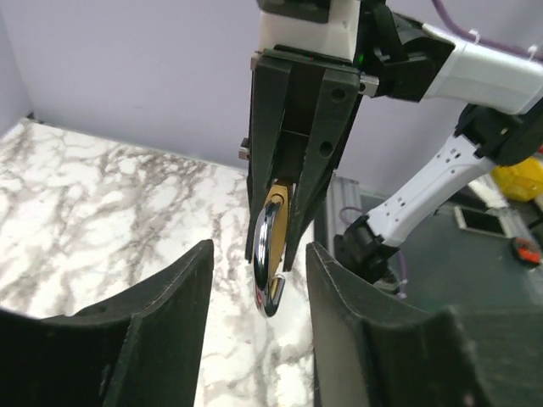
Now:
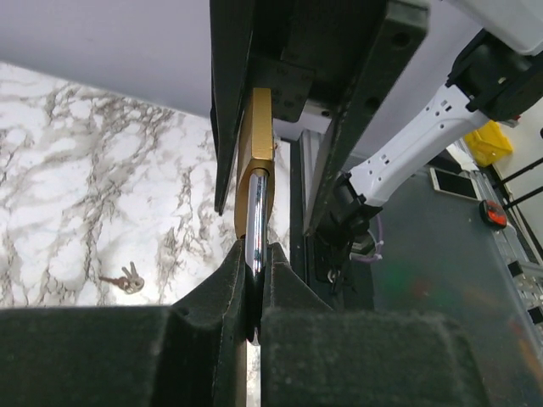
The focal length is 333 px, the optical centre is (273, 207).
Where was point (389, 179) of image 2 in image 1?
[406, 220]
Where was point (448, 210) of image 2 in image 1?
[475, 248]
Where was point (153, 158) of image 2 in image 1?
[187, 206]
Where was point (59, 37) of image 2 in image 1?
[113, 107]
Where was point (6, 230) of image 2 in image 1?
[64, 272]
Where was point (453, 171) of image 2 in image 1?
[480, 209]
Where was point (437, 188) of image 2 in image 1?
[463, 226]
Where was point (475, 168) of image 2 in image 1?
[504, 205]
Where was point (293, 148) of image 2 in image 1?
hidden
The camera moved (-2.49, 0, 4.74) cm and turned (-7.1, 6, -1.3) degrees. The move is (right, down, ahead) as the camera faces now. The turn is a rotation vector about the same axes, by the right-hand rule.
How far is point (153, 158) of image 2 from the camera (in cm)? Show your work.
Match in image 1: (187, 206)
Lens distortion: small
Without the rotation = (187, 206) rotated by (7.1, -6, 1.3) degrees = (148, 161)
Parallax in x = 148 − 153 = -5 px, too small to triangulate
Estimated depth ≈ 62.6 cm
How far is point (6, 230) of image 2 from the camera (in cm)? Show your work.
Match in image 1: (64, 272)
Lens distortion: small
Without the rotation = (64, 272) rotated by (7.1, -6, 1.3) degrees = (15, 228)
Parallax in x = 15 − 6 = 9 px, too small to triangulate
Estimated depth ≈ 46.3 cm
